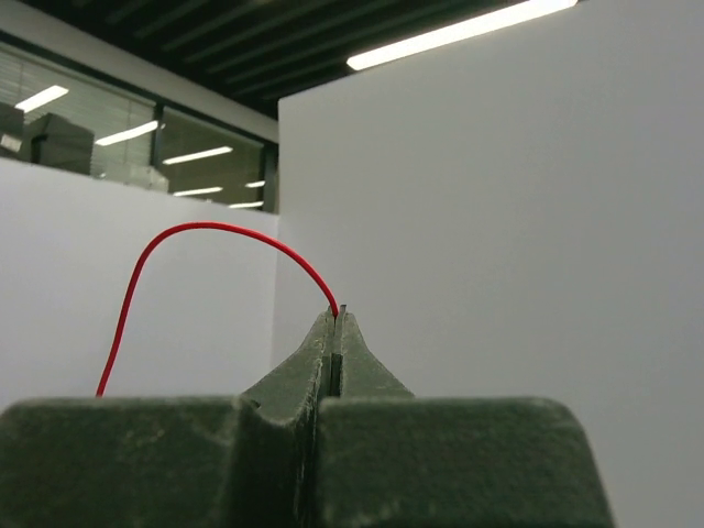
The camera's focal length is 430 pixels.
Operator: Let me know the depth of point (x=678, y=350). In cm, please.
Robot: roughly 54.2 centimetres
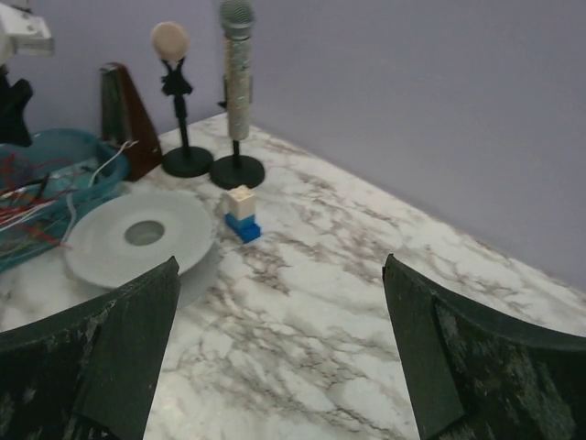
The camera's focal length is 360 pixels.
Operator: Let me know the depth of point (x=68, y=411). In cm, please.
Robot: roughly 7.6 centimetres
